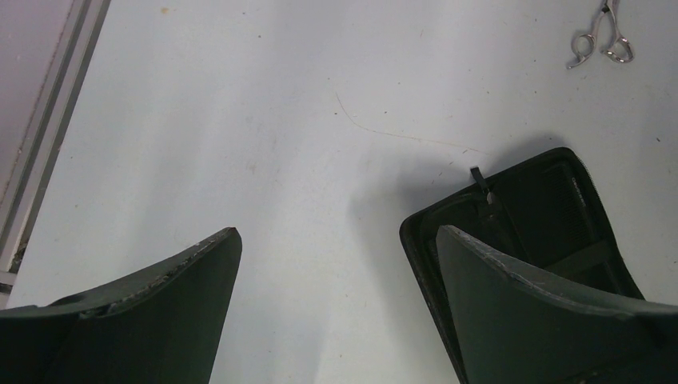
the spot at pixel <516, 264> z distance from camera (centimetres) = 10.0
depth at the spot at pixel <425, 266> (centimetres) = 27.8
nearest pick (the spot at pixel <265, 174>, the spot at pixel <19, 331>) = spot at pixel <19, 331>
